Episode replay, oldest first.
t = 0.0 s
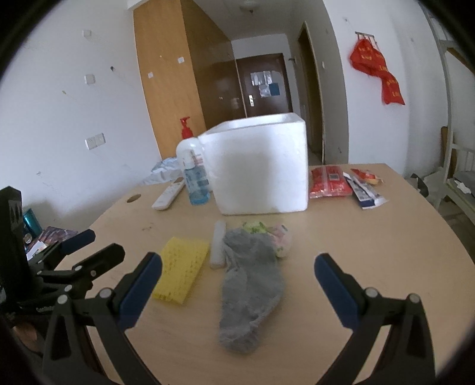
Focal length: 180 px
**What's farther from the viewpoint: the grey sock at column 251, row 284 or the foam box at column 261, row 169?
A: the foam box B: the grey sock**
A: the foam box

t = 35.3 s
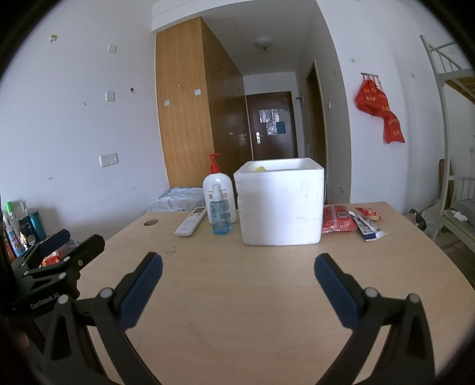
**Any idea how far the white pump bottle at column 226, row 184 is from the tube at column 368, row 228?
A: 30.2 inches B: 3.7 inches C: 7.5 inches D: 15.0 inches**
D: 15.0 inches

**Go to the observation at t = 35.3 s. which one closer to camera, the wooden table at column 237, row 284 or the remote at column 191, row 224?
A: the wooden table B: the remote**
A: the wooden table

